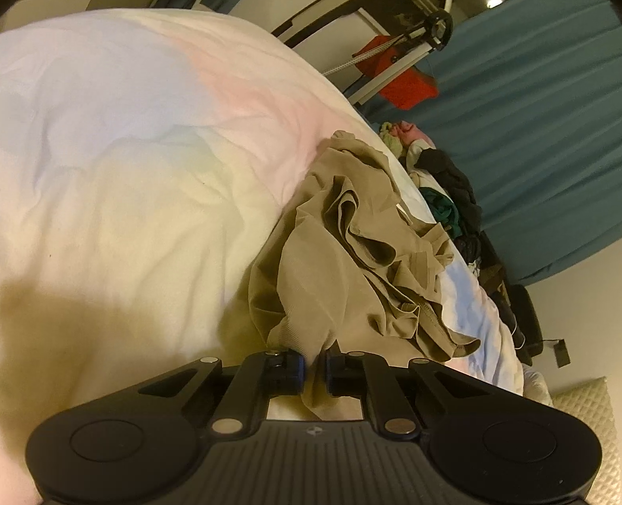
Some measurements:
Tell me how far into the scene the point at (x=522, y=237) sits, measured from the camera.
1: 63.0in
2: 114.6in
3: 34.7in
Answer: 1: 63.0in
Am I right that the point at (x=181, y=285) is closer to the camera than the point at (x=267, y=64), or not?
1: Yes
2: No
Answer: 1: Yes
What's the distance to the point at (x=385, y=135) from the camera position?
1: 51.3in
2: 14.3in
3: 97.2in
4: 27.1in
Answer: 1: 51.3in
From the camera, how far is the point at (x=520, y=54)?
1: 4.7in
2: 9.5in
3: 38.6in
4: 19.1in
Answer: 3: 38.6in
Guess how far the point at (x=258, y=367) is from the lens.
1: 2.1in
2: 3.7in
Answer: 2: 3.7in
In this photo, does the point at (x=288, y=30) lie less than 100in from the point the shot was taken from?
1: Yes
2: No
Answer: 1: Yes
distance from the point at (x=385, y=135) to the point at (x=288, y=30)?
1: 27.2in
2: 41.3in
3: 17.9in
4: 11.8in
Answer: 1: 27.2in
